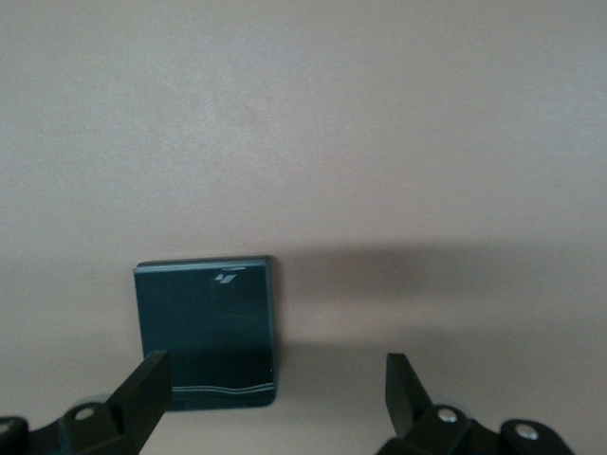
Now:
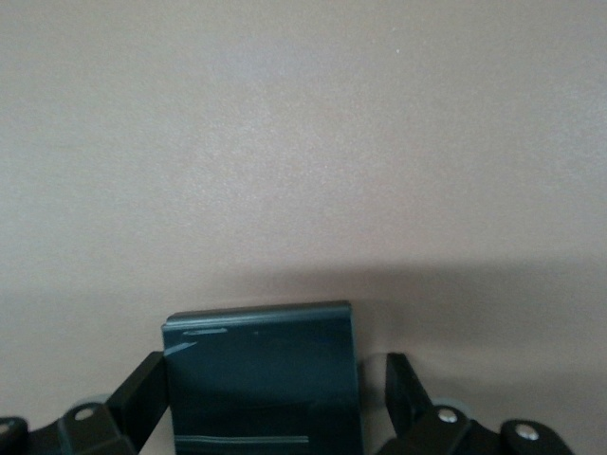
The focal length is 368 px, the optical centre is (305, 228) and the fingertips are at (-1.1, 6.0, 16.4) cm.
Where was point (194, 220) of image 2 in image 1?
[158, 194]
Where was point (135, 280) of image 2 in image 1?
[112, 237]
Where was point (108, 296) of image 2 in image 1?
[91, 248]
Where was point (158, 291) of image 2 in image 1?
[130, 246]
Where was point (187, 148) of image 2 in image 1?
[153, 140]
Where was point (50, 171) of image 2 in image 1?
[43, 151]
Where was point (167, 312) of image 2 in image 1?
[137, 261]
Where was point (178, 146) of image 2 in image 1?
[146, 138]
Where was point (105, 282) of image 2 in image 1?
[88, 238]
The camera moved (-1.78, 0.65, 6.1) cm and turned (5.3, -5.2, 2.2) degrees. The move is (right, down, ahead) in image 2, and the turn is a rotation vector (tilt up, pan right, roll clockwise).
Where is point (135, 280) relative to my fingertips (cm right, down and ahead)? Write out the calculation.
Same point in image 1: (112, 237)
Lens distortion: small
With the camera's turn undone = (112, 237) rotated by (-5.3, 5.2, -2.2) degrees = (153, 277)
Parallax in x = 153 − 135 = 18 px
Pixels from centre = 153 − 305 = -152 px
Depth = (focal length × move right − pixels from centre × move ahead) ÷ parallax = (368 × (-1.78) − (-152) × 6.1) ÷ 18 = (-655.04 − (-927.2)) ÷ 18 = 272.16 ÷ 18 = 15.1 cm
Right of the camera = (x − centre x) × depth ÷ focal length = (135 − 305) × 15.1 ÷ 368 = -7.0 cm
Down from the camera = (y − centre y) × depth ÷ focal length = (280 − 228) × 15.1 ÷ 368 = 2.1 cm
From the fingertips = (right, down, depth) − fingertips = (-7.0, 2.1, 15.1) − (-1.1, 6.0, 16.4) = (-5.9, -3.9, -1.3) cm
Between the fingers? no
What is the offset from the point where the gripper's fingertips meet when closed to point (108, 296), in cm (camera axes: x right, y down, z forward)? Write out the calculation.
Same point in image 1: (91, 248)
Lens distortion: small
With the camera's turn undone = (91, 248) rotated by (-5.3, 5.2, -2.2) degrees = (133, 288)
Parallax in x = 133 − 108 = 25 px
Pixels from centre = 133 − 305 = -172 px
Depth = (focal length × move right − pixels from centre × move ahead) ÷ parallax = (368 × (-1.78) − (-172) × 6.1) ÷ 25 = (-655.04 − (-1049.2)) ÷ 25 = 394.16 ÷ 25 = 15.8 cm
Right of the camera = (x − centre x) × depth ÷ focal length = (108 − 305) × 15.8 ÷ 368 = -8.5 cm
Down from the camera = (y − centre y) × depth ÷ focal length = (296 − 228) × 15.8 ÷ 368 = 2.9 cm
From the fingertips = (right, down, depth) − fingertips = (-8.5, 2.9, 15.8) − (-1.1, 6.0, 16.4) = (-7.4, -3.1, -0.6) cm
Between the fingers? no
